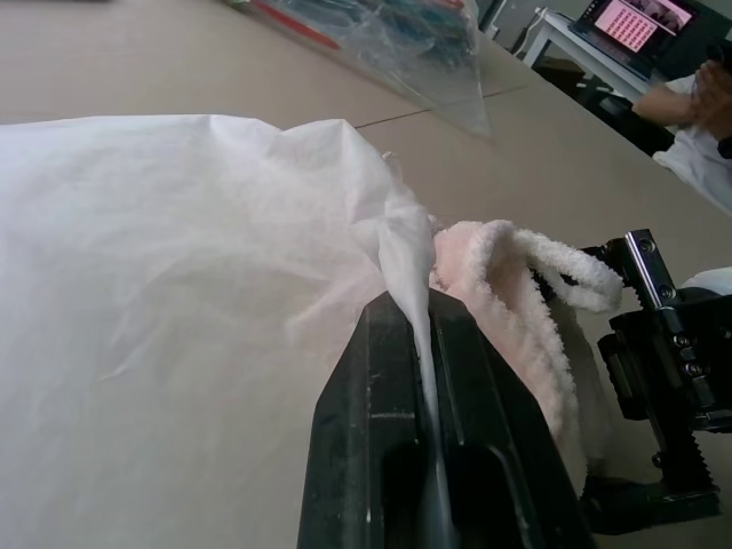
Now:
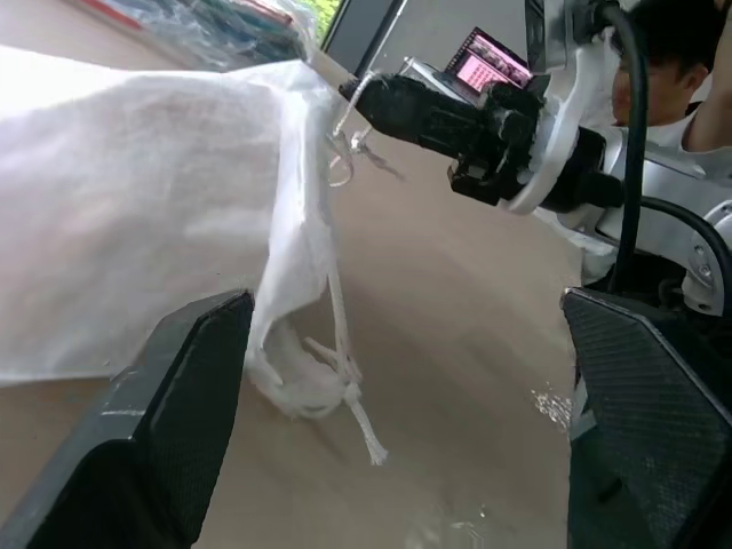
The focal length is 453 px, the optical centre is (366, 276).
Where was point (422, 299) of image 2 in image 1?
hidden
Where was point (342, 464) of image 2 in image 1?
out of view
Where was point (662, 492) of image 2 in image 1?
on the gripper
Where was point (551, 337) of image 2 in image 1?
out of view
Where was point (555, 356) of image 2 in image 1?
out of view
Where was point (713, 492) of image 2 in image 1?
on the gripper
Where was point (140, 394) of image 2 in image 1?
on the gripper
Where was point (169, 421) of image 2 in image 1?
on the gripper
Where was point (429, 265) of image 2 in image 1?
hidden
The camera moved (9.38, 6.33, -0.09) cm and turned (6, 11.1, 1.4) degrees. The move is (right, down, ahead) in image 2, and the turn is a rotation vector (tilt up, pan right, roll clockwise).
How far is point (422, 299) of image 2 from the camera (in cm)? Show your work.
Match in image 1: hidden, so can't triangulate
Depth ≈ 32.1 cm
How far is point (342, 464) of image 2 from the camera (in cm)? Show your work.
Match in image 1: out of view, so can't triangulate
Depth ≈ 19.1 cm
